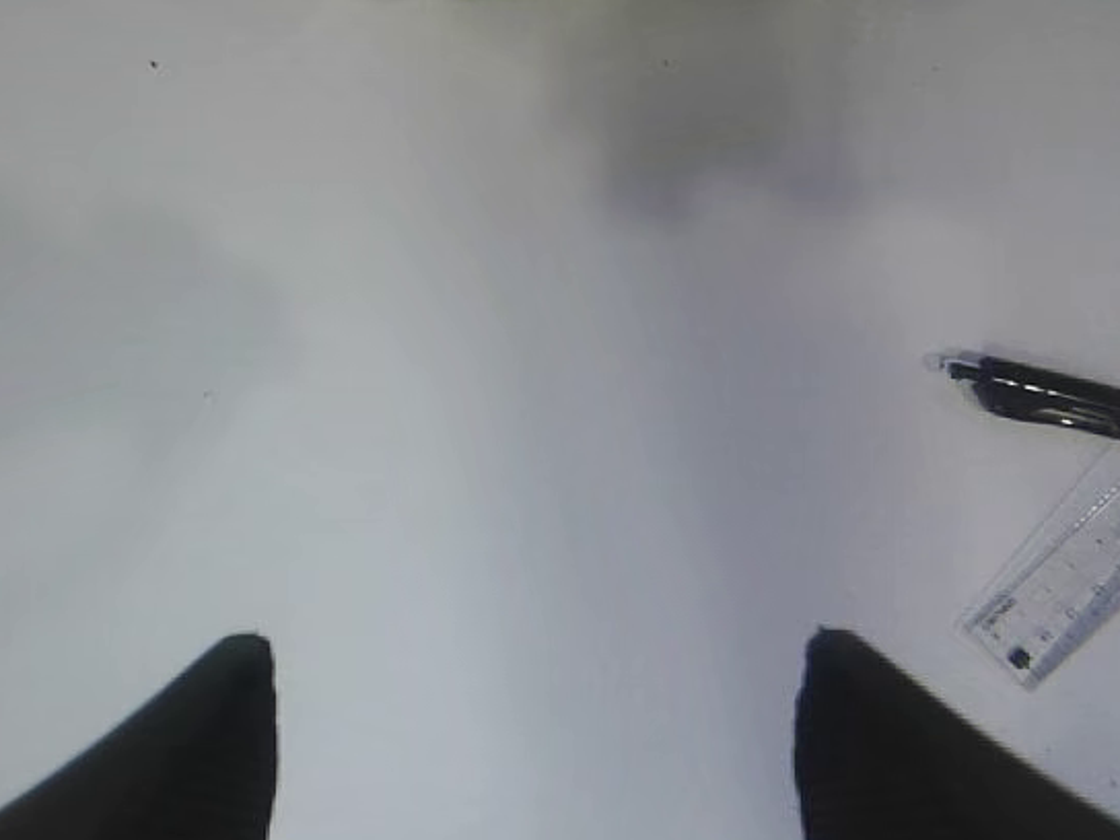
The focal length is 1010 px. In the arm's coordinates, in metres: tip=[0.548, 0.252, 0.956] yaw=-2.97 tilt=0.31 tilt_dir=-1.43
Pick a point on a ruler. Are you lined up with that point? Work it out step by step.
Ruler: at (1092, 575)
Where the gripper would land: (522, 509)
Error right in the image ≈ 0.169 m
Error up in the image ≈ -0.019 m
Image right, in the arm's axes = (cos(yaw), sin(yaw)) = (cos(-2.97), sin(-2.97)) = (-0.985, -0.171)
Image up, in the arm's axes = (-sin(yaw), cos(yaw)) = (0.171, -0.985)
Move = error right · image right + error up · image up = 0.169 · (-0.985, -0.171) + (-0.019) · (0.171, -0.985) = (-0.170, -0.010) m
New position = tip + move = (0.548, 0.252) + (-0.170, -0.010) = (0.378, 0.242) m
Distance to move = √((-0.170)² + (-0.010)²) = 0.170 m
Lined up (within 0.02 m)? 0.170 ≥ 0.02, so no
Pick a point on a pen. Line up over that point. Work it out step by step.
Pen: at (1053, 396)
Where the gripper would land: (522, 509)
Error right in the image ≈ 0.153 m
Error up in the image ≈ 0.034 m
Image right, in the arm's axes = (cos(yaw), sin(yaw)) = (cos(-2.97), sin(-2.97)) = (-0.985, -0.171)
Image up, in the arm's axes = (-sin(yaw), cos(yaw)) = (0.171, -0.985)
Move = error right · image right + error up · image up = 0.153 · (-0.985, -0.171) + 0.034 · (0.171, -0.985) = (-0.145, -0.060) m
New position = tip + move = (0.548, 0.252) + (-0.145, -0.060) = (0.403, 0.192) m
Distance to move = √((-0.145)² + (-0.060)²) = 0.157 m
Already lined up (within 0.02 m)? 0.157 ≥ 0.02, so no
